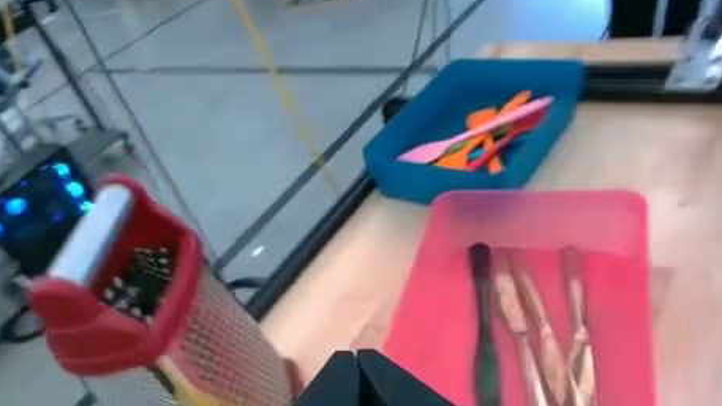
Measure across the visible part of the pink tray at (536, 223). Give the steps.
Physical span ≈ 21.9 cm
Opposite edges: (389, 333), (650, 333)
Apparent span = 650 - 389 = 261 px
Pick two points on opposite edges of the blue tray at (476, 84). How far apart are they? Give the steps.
Physical span ≈ 22.4 cm
Opposite edges: (381, 131), (563, 131)
Apparent span = 563 - 381 = 182 px
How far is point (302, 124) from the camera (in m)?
2.814
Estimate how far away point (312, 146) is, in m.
2.615
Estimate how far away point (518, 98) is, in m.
0.684
